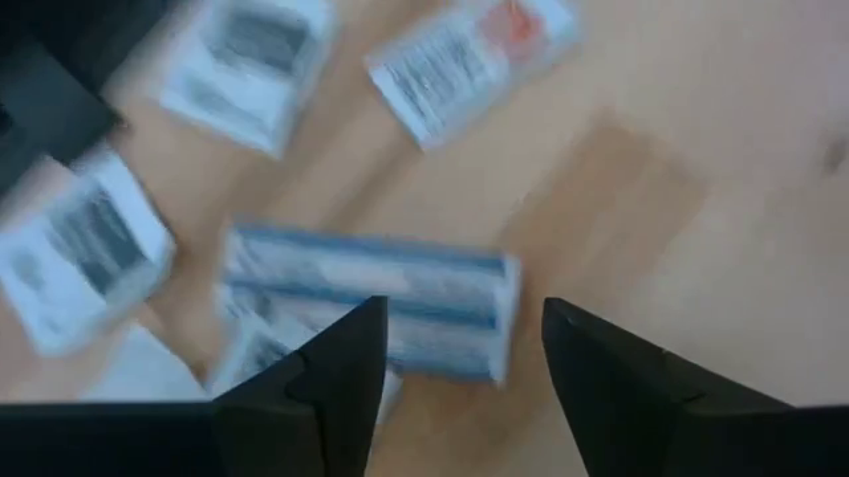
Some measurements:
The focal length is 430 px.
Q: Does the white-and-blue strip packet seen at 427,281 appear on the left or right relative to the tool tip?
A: Hmm, left.
